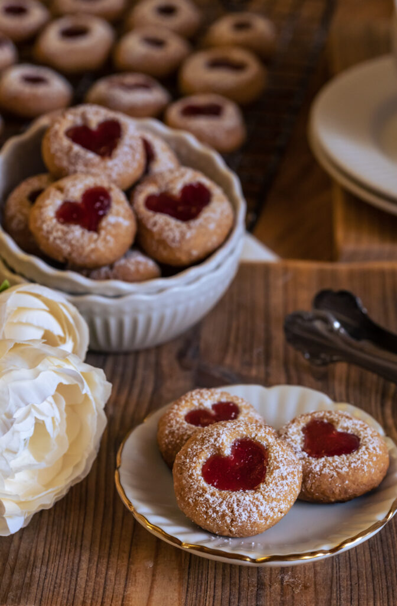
How much length does the heart-shaped jam filling at 181,202 have in metres? Round it.

0.03

How wide does the thumbprint cookie at 237,477 measure in metres? Round it.

0.05

